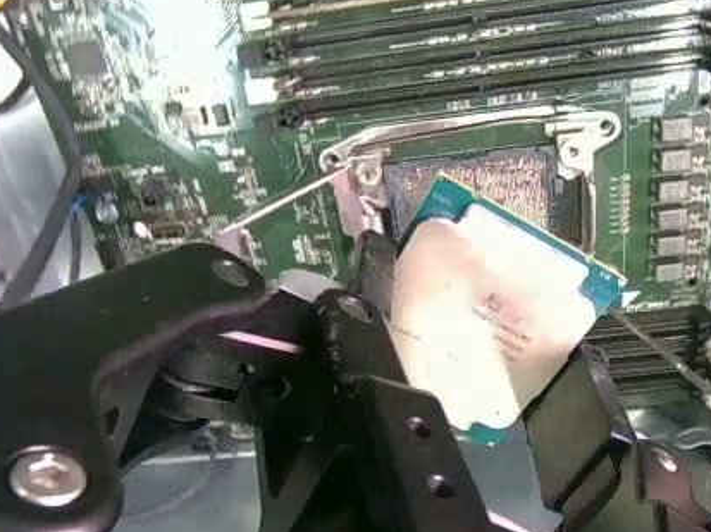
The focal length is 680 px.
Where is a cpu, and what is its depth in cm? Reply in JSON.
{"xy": [482, 329], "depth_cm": 14.5}
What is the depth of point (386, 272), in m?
0.133
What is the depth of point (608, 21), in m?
0.212
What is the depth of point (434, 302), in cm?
14.2
